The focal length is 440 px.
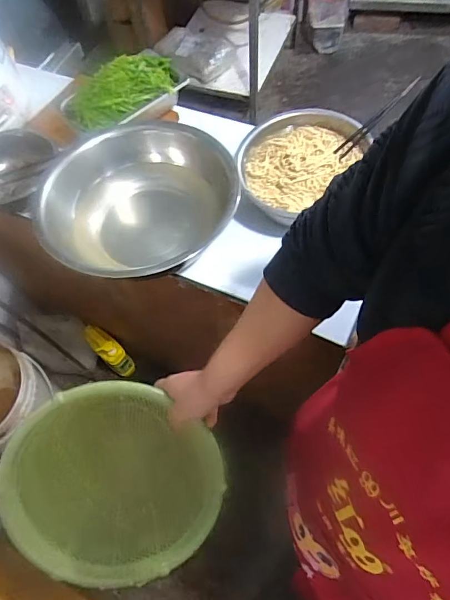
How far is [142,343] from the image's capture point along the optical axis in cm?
136.6

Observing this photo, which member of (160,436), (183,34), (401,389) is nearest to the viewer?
(401,389)

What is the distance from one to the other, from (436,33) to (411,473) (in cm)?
259.3

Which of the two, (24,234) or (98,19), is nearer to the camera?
(24,234)

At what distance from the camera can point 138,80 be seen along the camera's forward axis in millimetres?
892

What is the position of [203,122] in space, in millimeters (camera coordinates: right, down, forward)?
(-51, -414, 1026)

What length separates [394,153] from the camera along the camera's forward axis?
0.31 m

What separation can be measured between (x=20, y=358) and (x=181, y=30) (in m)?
1.82

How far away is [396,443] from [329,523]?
195 millimetres

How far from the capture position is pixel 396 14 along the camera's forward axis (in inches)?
91.82

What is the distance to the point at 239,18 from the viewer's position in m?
2.37

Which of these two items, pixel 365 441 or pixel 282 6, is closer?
pixel 365 441

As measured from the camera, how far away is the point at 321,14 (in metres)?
2.46

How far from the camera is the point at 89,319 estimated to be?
1.44 m

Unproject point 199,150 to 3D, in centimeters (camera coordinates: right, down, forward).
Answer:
(-4.5, -26.4, 77.8)

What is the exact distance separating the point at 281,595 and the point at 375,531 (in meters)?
1.05

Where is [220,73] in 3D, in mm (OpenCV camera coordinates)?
(-21, -1033, 2004)

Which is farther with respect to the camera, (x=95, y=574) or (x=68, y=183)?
(x=68, y=183)

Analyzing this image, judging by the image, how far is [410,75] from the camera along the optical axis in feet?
7.48

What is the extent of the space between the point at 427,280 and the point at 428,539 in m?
0.21

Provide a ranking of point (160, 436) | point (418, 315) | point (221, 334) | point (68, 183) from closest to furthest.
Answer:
point (418, 315), point (160, 436), point (68, 183), point (221, 334)

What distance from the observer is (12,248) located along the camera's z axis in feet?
3.80

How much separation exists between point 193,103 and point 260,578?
1821 millimetres
